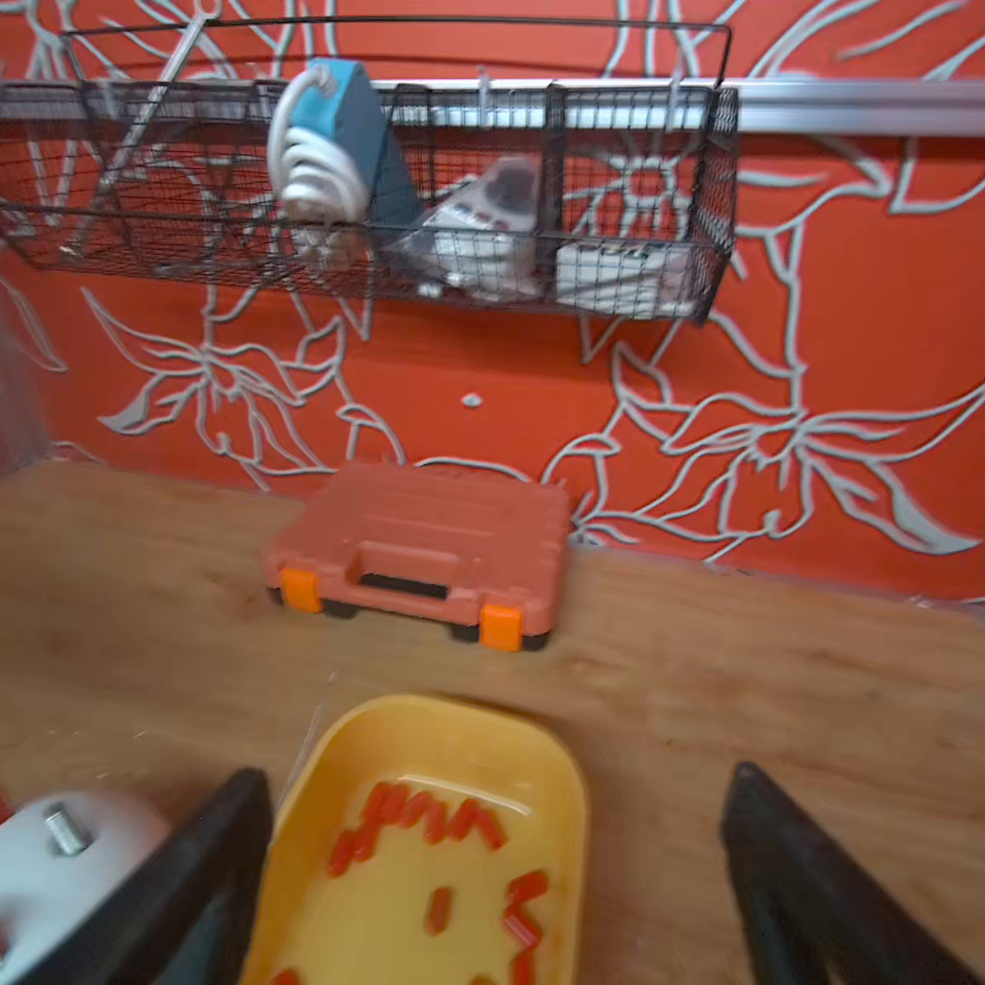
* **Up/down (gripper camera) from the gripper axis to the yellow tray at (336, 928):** down
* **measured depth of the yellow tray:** 313 mm
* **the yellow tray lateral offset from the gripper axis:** left: 93 mm
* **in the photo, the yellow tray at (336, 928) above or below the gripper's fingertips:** below
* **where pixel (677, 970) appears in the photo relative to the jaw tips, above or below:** below
